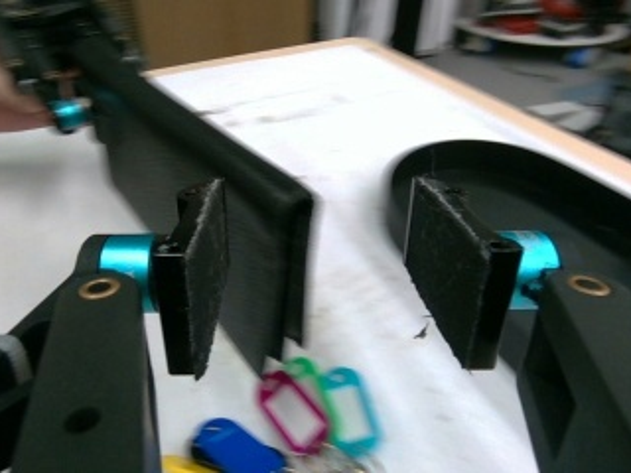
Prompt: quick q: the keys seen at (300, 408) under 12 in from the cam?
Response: yep

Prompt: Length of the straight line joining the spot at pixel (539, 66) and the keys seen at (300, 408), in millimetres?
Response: Around 2789 mm.

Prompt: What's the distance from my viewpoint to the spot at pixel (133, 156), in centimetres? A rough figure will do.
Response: The spot at pixel (133, 156) sits about 22 cm away.

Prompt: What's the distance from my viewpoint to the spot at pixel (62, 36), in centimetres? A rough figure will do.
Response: The depth is 26 cm.

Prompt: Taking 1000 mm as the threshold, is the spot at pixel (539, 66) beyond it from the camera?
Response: yep

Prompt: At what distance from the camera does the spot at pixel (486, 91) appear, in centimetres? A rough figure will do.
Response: Its depth is about 216 cm.

